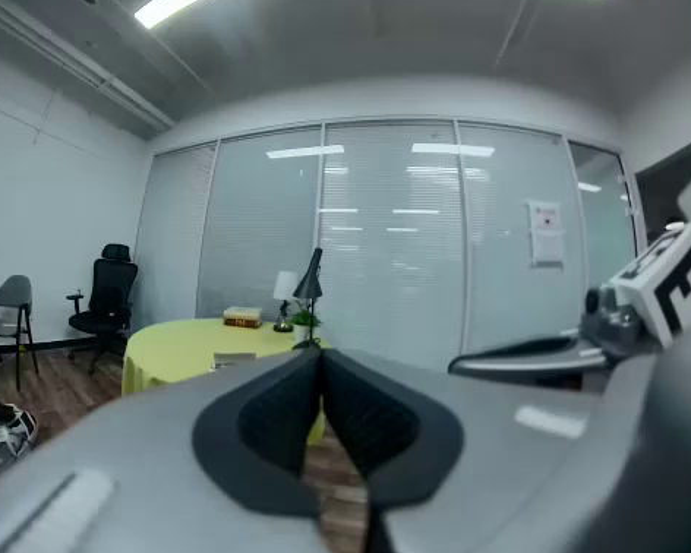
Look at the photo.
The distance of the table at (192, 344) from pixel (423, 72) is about 2.74 metres.
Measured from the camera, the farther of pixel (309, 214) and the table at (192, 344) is pixel (309, 214).
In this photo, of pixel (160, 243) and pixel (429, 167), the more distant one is pixel (160, 243).
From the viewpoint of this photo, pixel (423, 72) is 1.51 metres away.
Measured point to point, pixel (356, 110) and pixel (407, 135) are 0.51 metres apart.
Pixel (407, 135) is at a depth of 1.54 metres.
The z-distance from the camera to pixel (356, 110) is 1.58 metres.
